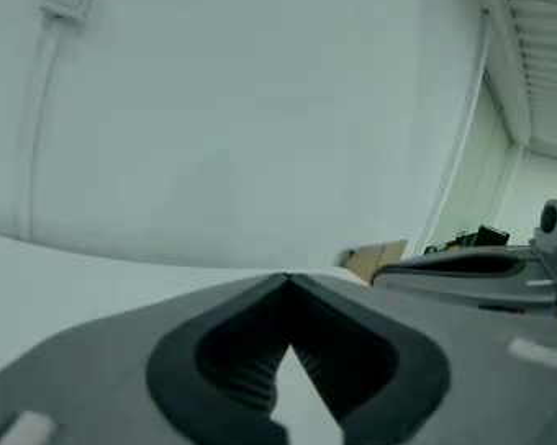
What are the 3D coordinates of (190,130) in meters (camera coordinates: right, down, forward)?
(-0.199, -0.199, 0.508)

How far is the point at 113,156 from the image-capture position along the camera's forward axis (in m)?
0.452

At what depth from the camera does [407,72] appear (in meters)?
0.790

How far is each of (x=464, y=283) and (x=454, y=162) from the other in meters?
1.667

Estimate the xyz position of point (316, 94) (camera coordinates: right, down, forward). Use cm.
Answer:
(11.0, -36.0, 62.7)

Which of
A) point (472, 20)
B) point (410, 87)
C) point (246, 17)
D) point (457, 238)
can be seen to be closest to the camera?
point (246, 17)

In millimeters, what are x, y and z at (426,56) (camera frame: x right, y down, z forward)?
(670, -698, 819)

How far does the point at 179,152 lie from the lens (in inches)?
20.50

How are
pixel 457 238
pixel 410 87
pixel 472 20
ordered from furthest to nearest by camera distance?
pixel 457 238, pixel 472 20, pixel 410 87

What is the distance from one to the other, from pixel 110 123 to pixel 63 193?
184mm

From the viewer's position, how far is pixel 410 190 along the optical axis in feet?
3.884

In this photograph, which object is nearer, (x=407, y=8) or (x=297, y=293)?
(x=297, y=293)

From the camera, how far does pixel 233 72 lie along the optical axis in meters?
0.487

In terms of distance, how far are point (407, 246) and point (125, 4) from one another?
1682 mm

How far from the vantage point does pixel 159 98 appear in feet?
1.447

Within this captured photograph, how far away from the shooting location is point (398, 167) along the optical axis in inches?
40.59

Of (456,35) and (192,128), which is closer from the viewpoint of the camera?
(192,128)

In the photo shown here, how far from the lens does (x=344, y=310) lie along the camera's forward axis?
0.272 ft

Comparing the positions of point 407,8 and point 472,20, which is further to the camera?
point 472,20

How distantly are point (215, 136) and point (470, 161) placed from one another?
8.724 ft

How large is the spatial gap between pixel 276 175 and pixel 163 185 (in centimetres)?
30.3

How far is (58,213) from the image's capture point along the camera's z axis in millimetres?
442

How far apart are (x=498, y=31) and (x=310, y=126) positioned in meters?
1.906
